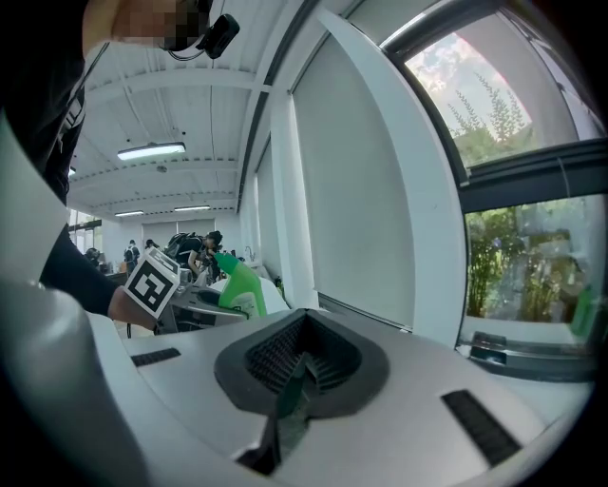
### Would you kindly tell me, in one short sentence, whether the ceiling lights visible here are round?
No, the ceiling lights are long and rectangular.

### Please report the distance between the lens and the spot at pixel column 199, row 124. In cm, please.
140cm

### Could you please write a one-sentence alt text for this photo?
A fisheye view over a gripper shows a person on the left holding a device with a black-and-white square marker, in a bright white room with a window on the right.

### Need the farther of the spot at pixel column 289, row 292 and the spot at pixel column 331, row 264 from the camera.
the spot at pixel column 289, row 292

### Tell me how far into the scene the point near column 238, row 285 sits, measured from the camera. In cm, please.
23cm

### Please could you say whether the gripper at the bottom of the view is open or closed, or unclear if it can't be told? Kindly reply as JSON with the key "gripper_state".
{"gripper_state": "unclear"}

